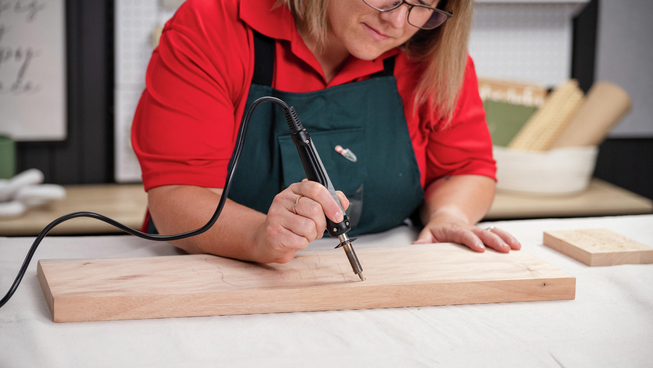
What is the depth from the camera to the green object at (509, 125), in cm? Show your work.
Edges: (484, 108), (537, 108)
True span across the view: about 12.9 cm
Span in pixels = 537 - 484 = 53 px
Focal length: about 1400 px
Distance = focal length * true span / span in pixels = 1400 * 12.9 / 53 = 340.8 cm
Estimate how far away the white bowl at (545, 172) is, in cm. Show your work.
Edges: (496, 169), (594, 169)
True span across the view: about 21.4 cm
Span in pixels = 594 - 496 = 98 px
Distance = focal length * true span / span in pixels = 1400 * 21.4 / 98 = 305.7 cm
